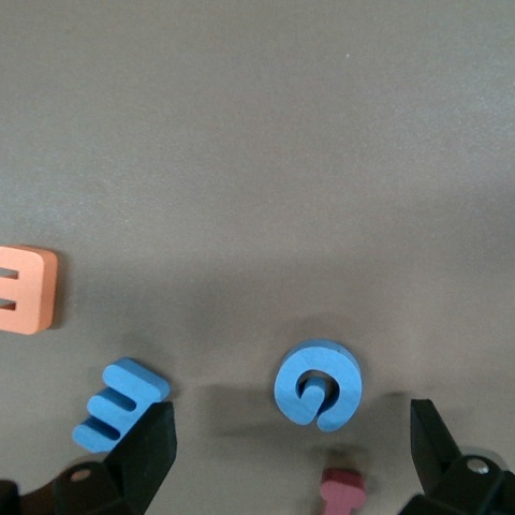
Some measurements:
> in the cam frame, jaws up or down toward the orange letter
Up.
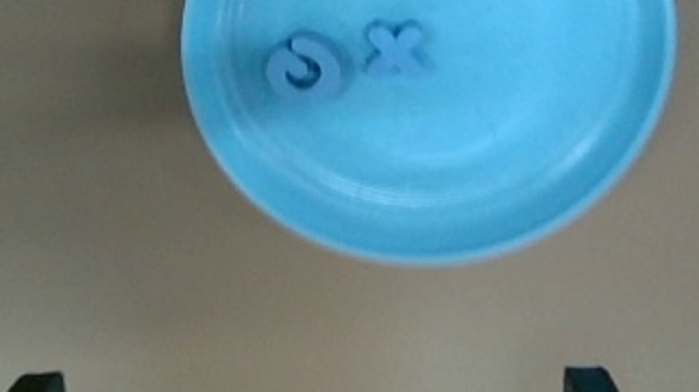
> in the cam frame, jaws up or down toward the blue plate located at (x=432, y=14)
Up.
